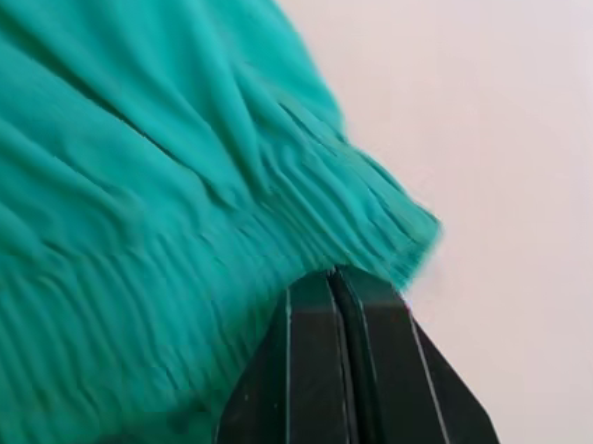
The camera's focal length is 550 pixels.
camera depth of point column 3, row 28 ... 9.6 cm
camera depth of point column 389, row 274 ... 10.2 cm
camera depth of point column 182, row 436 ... 7.8 cm
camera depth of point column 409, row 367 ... 6.4 cm
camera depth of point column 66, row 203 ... 8.3 cm
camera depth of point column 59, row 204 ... 8.3 cm
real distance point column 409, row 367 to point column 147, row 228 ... 4.6 cm
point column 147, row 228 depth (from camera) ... 8.6 cm
